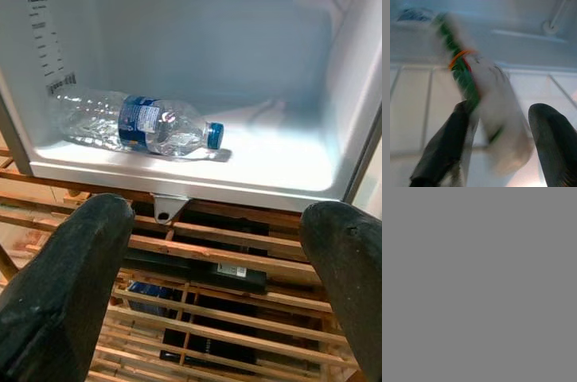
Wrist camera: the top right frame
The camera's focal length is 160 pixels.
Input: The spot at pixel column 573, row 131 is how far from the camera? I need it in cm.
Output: about 6.8cm
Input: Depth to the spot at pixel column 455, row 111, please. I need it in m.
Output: about 0.084m
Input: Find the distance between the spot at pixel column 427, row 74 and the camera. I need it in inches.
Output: about 6.5in
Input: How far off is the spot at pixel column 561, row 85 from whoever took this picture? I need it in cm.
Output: about 21.5cm
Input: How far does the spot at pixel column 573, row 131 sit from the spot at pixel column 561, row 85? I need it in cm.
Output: about 16.5cm
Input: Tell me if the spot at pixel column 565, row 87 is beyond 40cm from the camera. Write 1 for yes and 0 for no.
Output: 0
